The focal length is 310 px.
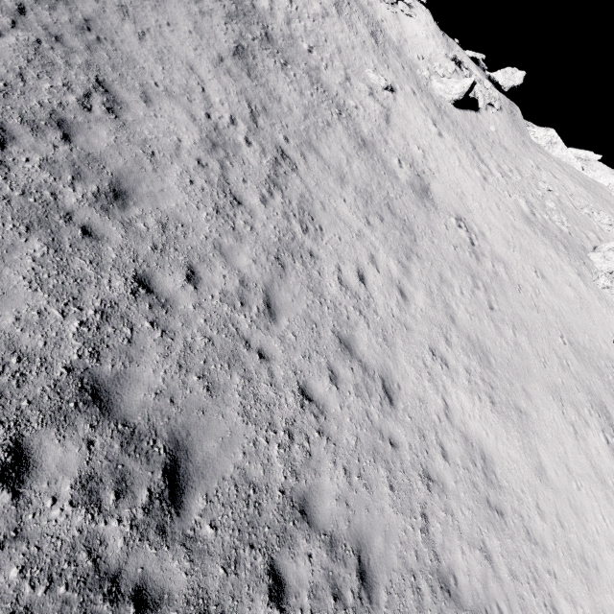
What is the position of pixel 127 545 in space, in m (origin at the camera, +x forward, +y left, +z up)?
(4.07, 2.38, -3.16)

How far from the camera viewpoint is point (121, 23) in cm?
945

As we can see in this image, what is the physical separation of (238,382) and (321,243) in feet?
19.0

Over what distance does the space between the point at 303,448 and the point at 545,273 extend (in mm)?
19499

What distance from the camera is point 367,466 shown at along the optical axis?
279 inches

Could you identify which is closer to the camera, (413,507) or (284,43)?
(413,507)

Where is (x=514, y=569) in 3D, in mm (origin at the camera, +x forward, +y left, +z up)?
(8070, -5460, -6898)

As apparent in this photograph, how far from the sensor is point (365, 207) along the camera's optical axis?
13086mm

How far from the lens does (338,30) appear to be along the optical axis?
21125mm

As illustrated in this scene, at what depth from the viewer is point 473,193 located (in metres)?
20.1

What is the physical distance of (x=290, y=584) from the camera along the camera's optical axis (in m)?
5.04

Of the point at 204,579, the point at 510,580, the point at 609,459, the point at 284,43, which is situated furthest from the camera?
the point at 284,43

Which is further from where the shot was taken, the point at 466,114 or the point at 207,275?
the point at 466,114

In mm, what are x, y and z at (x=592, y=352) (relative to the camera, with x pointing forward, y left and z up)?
(16172, -15035, -2401)

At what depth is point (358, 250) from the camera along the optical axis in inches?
444

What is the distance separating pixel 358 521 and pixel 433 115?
28.0 meters

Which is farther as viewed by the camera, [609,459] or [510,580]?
[609,459]

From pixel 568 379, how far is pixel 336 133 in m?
15.8

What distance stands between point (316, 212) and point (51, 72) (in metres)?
7.58

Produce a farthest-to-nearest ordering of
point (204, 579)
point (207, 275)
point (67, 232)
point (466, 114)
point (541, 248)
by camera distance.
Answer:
point (466, 114), point (541, 248), point (207, 275), point (67, 232), point (204, 579)

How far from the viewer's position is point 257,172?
33.4 ft

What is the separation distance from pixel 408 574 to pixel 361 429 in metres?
2.90

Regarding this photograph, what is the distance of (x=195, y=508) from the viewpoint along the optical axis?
4.73 metres
